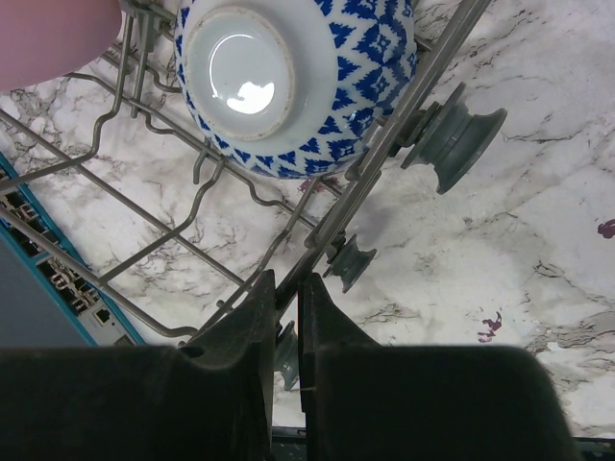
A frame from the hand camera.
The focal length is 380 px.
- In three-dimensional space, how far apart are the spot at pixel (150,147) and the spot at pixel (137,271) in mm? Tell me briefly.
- Just about 128 millimeters.
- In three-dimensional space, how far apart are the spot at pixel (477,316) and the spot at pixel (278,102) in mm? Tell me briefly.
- Just about 169 millimeters.
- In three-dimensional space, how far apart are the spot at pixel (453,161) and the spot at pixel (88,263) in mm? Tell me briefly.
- Just about 368 millimeters.
